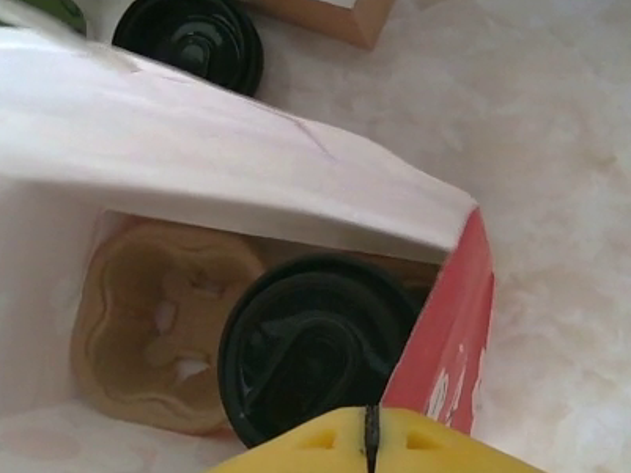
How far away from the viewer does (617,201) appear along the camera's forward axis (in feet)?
1.07

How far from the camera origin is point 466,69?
355mm

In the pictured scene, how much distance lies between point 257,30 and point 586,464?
1.006 ft

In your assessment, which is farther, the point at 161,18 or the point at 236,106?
the point at 161,18

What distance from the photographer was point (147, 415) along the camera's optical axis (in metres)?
0.34

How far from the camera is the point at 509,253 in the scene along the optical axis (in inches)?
13.38

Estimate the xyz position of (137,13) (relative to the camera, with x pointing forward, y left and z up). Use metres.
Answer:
(0.373, 0.106, 0.134)

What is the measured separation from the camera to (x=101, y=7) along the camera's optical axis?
1.405ft

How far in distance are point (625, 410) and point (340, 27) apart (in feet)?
0.86

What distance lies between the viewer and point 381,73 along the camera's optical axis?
1.212 ft

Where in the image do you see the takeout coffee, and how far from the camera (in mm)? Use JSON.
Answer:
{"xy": [317, 352], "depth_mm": 249}

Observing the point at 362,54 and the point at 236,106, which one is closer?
the point at 236,106

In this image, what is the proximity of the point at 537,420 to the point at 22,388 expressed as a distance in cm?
26.4

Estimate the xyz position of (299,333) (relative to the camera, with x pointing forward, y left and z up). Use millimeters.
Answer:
(251, 6, -39)

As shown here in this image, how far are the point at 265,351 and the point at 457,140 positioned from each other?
6.88 inches

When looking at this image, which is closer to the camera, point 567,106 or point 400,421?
point 400,421

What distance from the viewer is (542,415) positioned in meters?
0.33

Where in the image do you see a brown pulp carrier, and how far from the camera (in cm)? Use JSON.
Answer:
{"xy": [158, 313], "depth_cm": 37.9}

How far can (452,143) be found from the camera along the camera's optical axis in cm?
35.4
